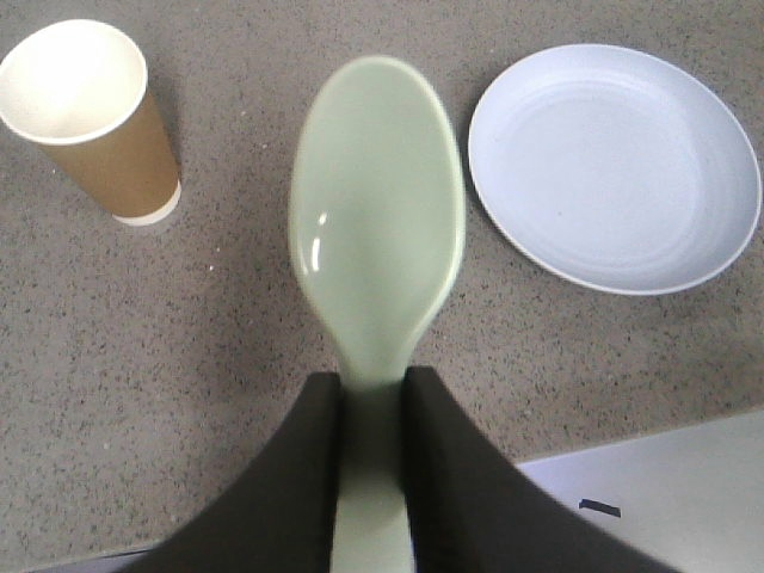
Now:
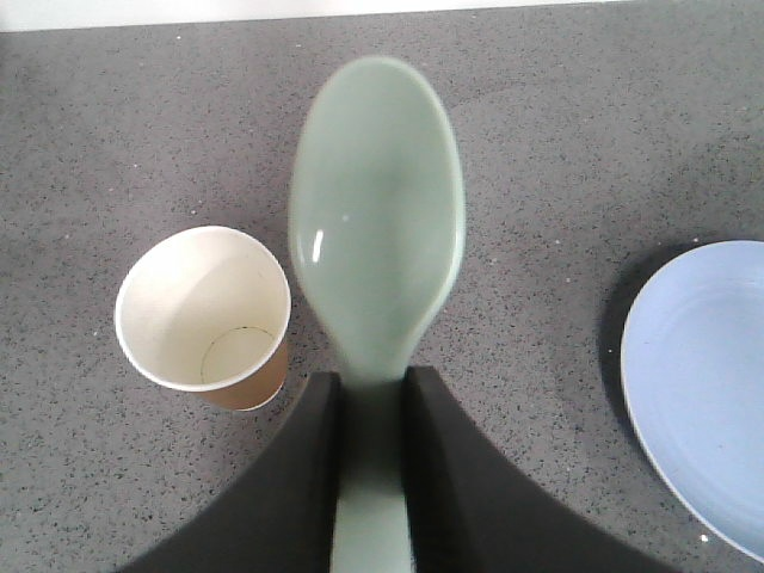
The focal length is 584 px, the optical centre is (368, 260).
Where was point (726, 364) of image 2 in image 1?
[563, 149]
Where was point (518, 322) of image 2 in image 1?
hidden
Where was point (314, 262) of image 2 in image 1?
moved
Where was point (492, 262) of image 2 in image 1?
hidden
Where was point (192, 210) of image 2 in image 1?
hidden
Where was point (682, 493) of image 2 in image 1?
[517, 242]
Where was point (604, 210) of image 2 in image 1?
[462, 41]
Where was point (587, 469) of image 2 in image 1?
hidden
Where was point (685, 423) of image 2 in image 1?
[527, 197]
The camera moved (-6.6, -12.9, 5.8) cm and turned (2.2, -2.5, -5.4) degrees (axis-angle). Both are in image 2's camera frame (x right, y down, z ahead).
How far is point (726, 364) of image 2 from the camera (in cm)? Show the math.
Same point in image 1: (563, 149)
Lens distortion: small
Corrected for the turn = (563, 149) rotated by (-2.2, 2.5, 5.4) degrees = (599, 191)
Disparity in y = 191 - 364 = -173 px
Pixels from centre = 191 - 260 = -69 px
Depth = (focal length × move down - pixels from centre × move ahead) / disparity = (584 × (-12.9) - (-69) × 5.8) / (-173) = (-7533.6 - (-400.2)) / (-173) = -7133.4 / (-173) = 41.2 cm
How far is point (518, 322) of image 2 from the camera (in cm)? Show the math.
Same point in image 1: hidden, so can't triangulate
Estimated depth ≈ 43.5 cm
